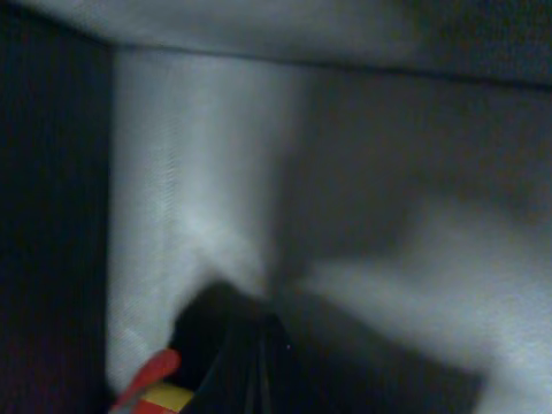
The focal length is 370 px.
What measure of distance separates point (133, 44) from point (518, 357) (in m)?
0.141

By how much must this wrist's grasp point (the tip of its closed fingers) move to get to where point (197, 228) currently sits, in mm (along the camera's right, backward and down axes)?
(-18, -20, -28)

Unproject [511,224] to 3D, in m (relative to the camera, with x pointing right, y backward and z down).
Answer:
(0.064, -0.105, 0.005)

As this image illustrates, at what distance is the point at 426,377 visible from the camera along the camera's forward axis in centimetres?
11.8

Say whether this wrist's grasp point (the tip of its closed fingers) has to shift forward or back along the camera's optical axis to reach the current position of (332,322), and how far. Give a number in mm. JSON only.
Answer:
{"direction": "forward", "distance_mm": 22}

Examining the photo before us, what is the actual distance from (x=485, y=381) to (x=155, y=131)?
12.4cm

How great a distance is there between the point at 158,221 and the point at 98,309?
0.115 feet

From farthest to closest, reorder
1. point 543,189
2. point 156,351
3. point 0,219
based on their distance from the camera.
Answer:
point 156,351 > point 543,189 > point 0,219

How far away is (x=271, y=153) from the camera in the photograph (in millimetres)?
107

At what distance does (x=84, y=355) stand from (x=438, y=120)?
12.4cm

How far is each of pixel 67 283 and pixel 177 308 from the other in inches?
1.40

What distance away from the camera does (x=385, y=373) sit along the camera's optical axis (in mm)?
119

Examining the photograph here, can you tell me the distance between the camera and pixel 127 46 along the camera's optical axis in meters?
0.100

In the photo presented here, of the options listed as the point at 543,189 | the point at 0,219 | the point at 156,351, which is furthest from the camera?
the point at 156,351

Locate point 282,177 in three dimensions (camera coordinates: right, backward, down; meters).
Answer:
(0.002, -0.109, -0.009)

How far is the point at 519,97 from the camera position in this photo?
0.098m

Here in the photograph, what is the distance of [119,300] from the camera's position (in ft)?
0.399

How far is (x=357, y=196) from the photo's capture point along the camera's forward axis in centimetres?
10.8

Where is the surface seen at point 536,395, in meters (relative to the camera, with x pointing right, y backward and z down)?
(0.077, -0.116, 0.056)

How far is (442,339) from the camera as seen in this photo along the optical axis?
11.5 centimetres

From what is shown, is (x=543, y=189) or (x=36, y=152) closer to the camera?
(x=36, y=152)

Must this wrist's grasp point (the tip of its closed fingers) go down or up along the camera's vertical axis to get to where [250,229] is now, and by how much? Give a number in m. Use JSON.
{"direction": "up", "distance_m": 0.028}

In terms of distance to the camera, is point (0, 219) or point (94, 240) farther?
point (94, 240)

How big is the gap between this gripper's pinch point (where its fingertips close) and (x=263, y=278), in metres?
0.025

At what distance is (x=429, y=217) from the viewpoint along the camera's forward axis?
107 mm

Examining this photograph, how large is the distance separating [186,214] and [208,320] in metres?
0.036
